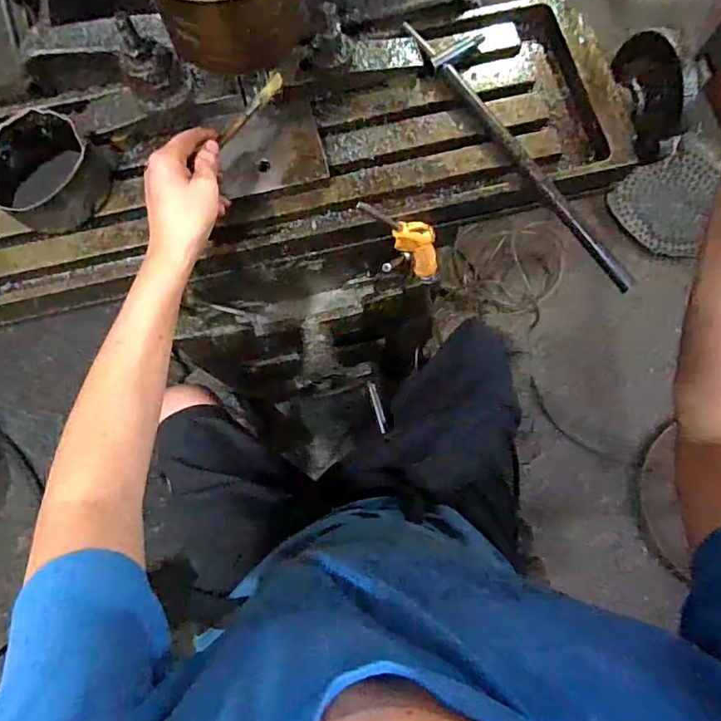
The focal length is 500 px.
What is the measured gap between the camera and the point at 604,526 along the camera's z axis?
1299mm

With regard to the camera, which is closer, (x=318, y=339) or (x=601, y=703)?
(x=601, y=703)

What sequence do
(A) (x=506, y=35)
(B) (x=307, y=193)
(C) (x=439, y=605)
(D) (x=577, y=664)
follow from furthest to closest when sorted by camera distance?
(A) (x=506, y=35)
(B) (x=307, y=193)
(C) (x=439, y=605)
(D) (x=577, y=664)

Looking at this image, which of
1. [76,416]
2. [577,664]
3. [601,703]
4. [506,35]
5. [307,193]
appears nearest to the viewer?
[601,703]

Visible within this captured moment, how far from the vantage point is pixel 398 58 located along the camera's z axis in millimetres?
522

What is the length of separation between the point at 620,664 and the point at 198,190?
1.382 ft

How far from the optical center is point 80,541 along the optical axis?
33.1 cm

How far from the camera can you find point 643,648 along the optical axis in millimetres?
256

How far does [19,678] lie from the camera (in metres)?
0.253

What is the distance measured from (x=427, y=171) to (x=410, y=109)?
0.285ft

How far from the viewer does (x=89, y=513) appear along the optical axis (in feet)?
1.119

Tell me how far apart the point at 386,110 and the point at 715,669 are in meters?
0.556

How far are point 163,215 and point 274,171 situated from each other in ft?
0.508

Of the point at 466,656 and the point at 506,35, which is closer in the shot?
the point at 466,656

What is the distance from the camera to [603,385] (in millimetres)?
1296

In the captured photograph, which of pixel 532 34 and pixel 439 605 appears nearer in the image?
pixel 439 605

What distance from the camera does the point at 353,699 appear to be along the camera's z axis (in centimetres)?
24.0

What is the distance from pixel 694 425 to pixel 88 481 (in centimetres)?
41.7

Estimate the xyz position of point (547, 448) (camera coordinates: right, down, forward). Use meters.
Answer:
(0.510, 0.239, 1.392)

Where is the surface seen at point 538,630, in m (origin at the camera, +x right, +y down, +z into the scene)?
(0.097, 0.148, 0.282)

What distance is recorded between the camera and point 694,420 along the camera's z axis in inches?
13.43

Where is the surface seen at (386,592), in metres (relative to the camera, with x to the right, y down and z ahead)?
(0.017, 0.154, 0.339)

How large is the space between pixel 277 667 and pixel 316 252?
0.410 metres
